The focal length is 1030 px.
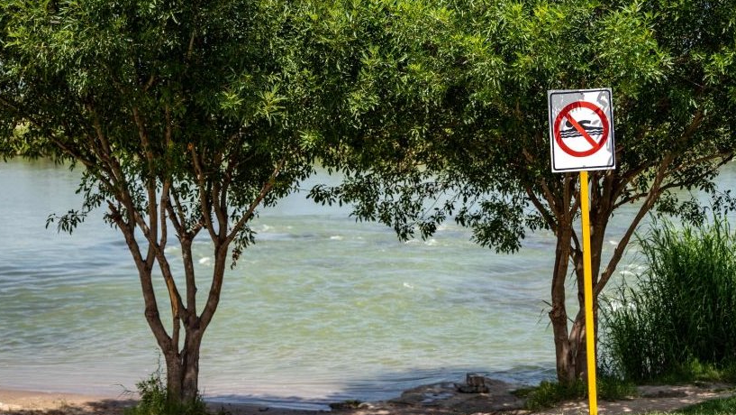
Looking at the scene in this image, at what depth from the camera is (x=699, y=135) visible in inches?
410

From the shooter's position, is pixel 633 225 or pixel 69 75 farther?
pixel 633 225

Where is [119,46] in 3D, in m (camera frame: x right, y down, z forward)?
(-2.24, -1.45, 9.39)

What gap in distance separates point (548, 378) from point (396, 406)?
380 centimetres

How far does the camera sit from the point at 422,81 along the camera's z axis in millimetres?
9827

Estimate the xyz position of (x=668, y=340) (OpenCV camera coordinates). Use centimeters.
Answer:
(402, 178, 1373)

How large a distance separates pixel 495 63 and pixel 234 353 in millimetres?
11792

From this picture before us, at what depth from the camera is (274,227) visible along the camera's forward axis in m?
37.9

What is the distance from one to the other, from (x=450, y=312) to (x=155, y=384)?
12.1 meters

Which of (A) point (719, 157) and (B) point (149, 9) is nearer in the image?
(B) point (149, 9)

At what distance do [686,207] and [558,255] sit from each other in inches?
91.4

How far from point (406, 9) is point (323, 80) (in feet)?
3.56

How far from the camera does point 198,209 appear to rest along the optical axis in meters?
13.0

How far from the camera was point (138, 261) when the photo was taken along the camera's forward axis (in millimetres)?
11938

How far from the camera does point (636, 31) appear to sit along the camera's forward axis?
30.1ft

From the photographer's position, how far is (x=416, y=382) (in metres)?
17.3

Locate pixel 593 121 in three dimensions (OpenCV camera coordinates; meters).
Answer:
(1.81, -0.69, 8.30)

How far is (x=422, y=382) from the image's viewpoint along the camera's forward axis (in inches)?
676

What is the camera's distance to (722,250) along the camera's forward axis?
45.7ft

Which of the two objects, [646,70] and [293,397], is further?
[293,397]

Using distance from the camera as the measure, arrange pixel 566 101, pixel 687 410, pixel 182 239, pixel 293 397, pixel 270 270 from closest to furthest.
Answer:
pixel 566 101 → pixel 687 410 → pixel 182 239 → pixel 293 397 → pixel 270 270

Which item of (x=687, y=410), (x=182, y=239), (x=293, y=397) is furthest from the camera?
(x=293, y=397)

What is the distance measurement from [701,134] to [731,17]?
50.4 inches
